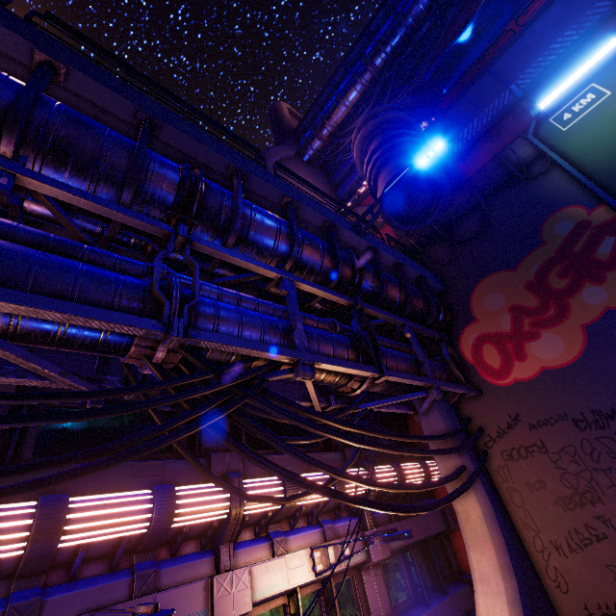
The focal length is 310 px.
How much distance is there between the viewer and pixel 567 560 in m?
8.48

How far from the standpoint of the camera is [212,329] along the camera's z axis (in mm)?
5418

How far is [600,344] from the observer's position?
906cm

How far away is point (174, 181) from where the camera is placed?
19.3 feet

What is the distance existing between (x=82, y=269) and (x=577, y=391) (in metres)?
12.6

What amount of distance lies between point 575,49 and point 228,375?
19922mm

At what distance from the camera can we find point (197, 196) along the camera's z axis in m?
6.02

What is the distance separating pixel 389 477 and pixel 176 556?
23.4 ft

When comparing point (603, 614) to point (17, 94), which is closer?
point (17, 94)

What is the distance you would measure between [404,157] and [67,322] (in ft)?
39.5

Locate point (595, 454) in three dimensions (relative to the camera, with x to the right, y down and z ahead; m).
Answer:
(7.99, 4.08, 8.57)

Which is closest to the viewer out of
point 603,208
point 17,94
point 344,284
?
point 17,94

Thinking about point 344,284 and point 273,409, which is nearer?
point 273,409

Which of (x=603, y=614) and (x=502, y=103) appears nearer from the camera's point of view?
(x=603, y=614)

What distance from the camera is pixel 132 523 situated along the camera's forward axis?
588cm

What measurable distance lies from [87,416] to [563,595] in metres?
12.5

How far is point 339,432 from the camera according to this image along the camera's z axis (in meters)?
6.27

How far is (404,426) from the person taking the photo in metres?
14.4

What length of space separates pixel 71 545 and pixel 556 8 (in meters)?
25.1

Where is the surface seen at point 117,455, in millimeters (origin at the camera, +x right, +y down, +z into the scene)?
(-2305, 1791, 3734)

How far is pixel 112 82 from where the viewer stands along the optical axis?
5.72 metres

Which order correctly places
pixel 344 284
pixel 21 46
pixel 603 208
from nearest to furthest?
1. pixel 21 46
2. pixel 344 284
3. pixel 603 208

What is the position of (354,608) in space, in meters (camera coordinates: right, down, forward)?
(1.34, 8.63, 8.84)
